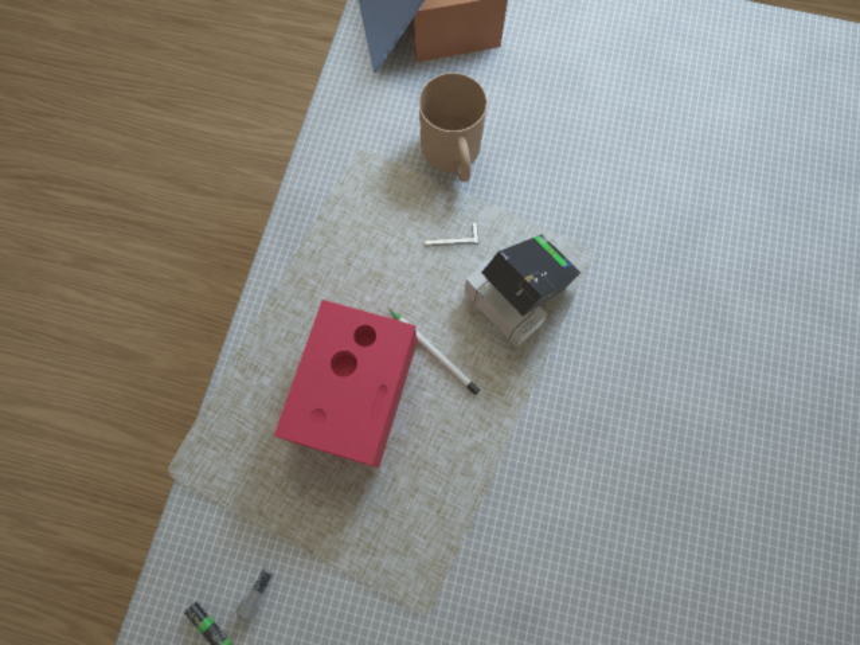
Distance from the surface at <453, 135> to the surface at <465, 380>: 9.9 inches
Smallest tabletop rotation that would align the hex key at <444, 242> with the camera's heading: 88°
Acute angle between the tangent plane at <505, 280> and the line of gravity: 44°
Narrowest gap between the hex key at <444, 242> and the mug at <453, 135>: 1.8 inches
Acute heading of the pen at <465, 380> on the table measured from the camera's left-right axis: 44°
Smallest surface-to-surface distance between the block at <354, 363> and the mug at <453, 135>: 6.9 inches
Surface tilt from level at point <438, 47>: 90°
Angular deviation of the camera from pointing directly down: 16°
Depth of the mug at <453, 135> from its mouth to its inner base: 2.9 inches
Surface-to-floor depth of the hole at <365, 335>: 0.8 inches
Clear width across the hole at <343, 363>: 1.0 inches
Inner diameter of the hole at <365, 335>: 0.9 inches
